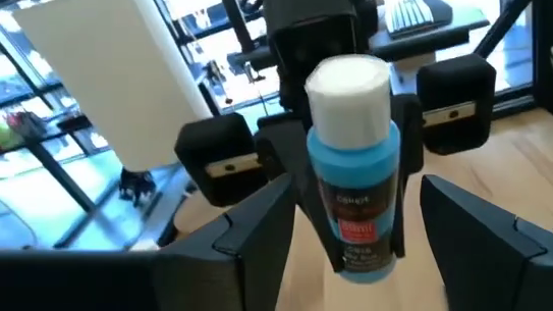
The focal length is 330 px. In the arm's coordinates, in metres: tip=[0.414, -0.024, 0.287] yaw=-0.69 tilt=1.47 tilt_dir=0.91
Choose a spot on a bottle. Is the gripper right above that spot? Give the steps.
Bottle: at (349, 178)
Spot straight below the gripper: (357, 188)
Offset right in the image ≈ -0.001 m
Offset up in the image ≈ 0.000 m
Image right, in the arm's axes = (cos(yaw), sin(yaw)) = (cos(-0.69), sin(-0.69)) = (0.771, -0.637)
Image up, in the arm's axes = (-sin(yaw), cos(yaw)) = (0.637, 0.771)
Move = offset right · image right + offset up · image up = -0.001 · (0.771, -0.637) + 0.000 · (0.637, 0.771) = (-0.001, 0.001) m
Target = tip + move = (0.414, -0.024) + (-0.001, 0.001) = (0.413, -0.023) m
Distance to move = √((-0.001)² + 0.001²) = 0.001 m
Lined up (within 0.02 m)? 0.001 < 0.02, so yes
